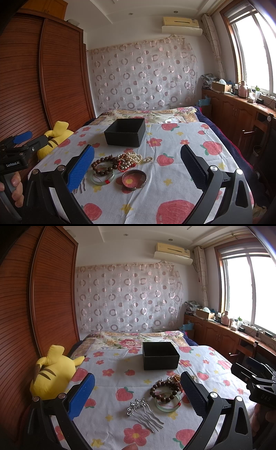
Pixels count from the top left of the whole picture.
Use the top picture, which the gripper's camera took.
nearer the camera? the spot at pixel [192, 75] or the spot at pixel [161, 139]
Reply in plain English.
Pretty sure it's the spot at pixel [161, 139].

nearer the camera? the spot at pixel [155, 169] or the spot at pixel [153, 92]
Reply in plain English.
Pretty sure it's the spot at pixel [155, 169].

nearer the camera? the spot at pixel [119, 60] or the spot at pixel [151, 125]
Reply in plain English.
Pretty sure it's the spot at pixel [151, 125].

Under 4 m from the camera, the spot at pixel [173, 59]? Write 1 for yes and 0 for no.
1

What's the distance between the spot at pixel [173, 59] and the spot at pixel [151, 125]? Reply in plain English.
Just about 1.91 m.

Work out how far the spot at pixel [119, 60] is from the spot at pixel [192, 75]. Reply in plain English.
roughly 1.58 m

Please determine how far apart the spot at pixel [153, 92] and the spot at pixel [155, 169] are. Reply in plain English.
Somewhere around 2.02 m.

